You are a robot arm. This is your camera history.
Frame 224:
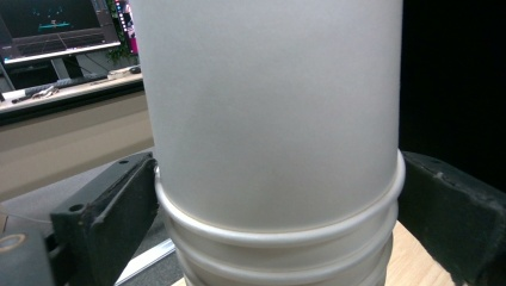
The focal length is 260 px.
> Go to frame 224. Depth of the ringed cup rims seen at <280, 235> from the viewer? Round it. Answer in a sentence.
The camera is separated from the ringed cup rims seen at <280, 235> by 5 cm.
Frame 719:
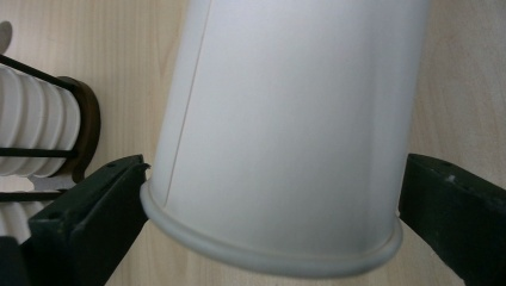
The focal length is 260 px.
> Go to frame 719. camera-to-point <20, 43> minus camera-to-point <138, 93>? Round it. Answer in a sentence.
Along the viewing axis, point <20, 43> lies beyond point <138, 93> by 8 cm.
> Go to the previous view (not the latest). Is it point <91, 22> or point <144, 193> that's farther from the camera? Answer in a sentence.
Out of point <91, 22> and point <144, 193>, the one further from the camera is point <91, 22>.
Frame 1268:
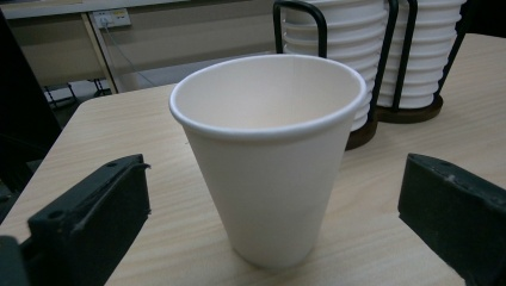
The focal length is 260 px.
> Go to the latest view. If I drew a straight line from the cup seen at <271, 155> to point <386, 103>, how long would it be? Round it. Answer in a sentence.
The cup seen at <271, 155> and point <386, 103> are 24 cm apart.
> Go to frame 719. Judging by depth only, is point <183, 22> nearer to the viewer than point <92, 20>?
yep
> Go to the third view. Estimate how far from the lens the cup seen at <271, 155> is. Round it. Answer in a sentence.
The distance between the lens and the cup seen at <271, 155> is 9 cm.
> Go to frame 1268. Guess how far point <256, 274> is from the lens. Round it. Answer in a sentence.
The distance from the camera to point <256, 274> is 15 cm.
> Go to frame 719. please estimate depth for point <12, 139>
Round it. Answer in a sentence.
From the lens, point <12, 139> is about 18 cm away.
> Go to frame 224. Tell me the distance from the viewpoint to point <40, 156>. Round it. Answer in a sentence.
The distance between the lens and point <40, 156> is 114 cm.
